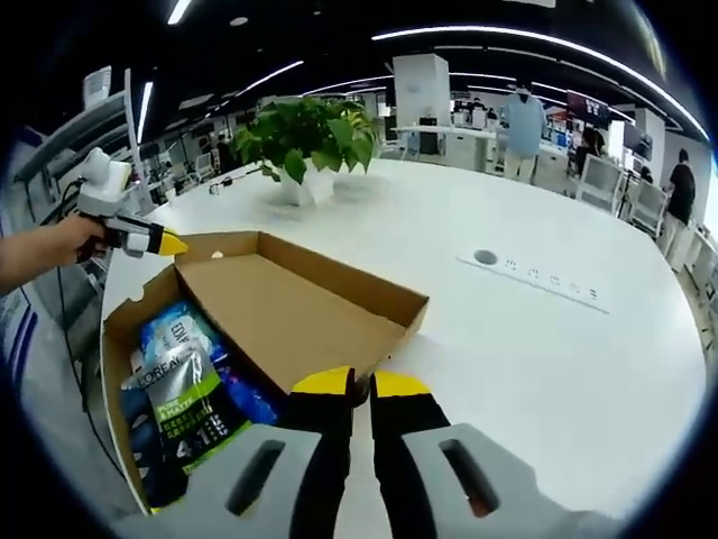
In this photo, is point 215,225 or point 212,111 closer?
point 215,225

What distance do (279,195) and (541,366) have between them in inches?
30.21

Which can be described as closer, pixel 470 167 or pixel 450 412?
pixel 450 412

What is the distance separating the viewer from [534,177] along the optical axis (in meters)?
1.990

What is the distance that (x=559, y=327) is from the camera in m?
0.216

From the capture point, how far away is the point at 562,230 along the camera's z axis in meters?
0.399

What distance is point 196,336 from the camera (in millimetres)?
213

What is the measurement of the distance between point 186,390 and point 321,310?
0.161 m

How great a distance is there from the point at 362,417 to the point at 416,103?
5603 mm

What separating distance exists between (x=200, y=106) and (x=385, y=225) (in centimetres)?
685.4

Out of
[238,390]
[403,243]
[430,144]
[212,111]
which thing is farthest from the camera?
[212,111]

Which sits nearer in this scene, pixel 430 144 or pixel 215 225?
pixel 215 225

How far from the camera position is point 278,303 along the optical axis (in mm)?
236

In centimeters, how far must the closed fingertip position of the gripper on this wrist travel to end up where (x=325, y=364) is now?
5.3

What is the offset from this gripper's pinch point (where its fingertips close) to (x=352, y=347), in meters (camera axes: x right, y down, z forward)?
(-0.017, 0.014, 0.065)

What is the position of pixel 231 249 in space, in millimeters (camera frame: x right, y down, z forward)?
(-205, -25, 338)

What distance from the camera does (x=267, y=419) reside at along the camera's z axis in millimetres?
138

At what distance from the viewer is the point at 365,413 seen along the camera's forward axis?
0.183 meters

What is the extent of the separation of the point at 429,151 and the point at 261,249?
4.368 m

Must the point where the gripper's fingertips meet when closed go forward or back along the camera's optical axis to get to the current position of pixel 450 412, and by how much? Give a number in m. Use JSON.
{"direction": "forward", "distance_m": 0.044}

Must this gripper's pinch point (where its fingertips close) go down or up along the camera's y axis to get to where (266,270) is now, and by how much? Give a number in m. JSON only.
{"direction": "up", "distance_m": 0.049}

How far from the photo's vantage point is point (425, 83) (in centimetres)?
385.9

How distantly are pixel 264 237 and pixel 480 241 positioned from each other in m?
0.376

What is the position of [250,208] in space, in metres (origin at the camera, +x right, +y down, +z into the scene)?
(-0.330, -0.174, 0.648)

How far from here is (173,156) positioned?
13.655ft

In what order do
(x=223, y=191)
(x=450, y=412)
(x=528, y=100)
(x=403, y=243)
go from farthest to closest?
(x=528, y=100) > (x=223, y=191) > (x=403, y=243) > (x=450, y=412)

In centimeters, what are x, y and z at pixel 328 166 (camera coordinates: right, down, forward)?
(-7.3, -22.6, 50.5)
